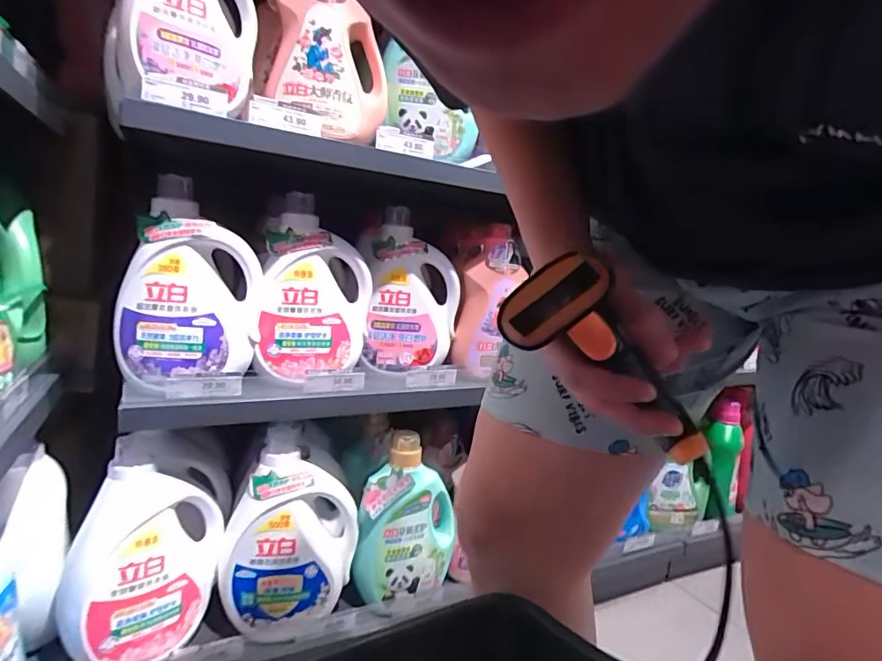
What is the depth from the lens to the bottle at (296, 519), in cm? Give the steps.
Edges: (325, 450), (256, 640)
Actual size across the view ~ 33.4 cm
Apparent size = sqrt((325 - 256)**2 + (640 - 450)**2) = 202 px
Focal length ~ 500 px
Depth = focal length * actual size / apparent size = 500 * 33.4 / 202 = 82.7 cm
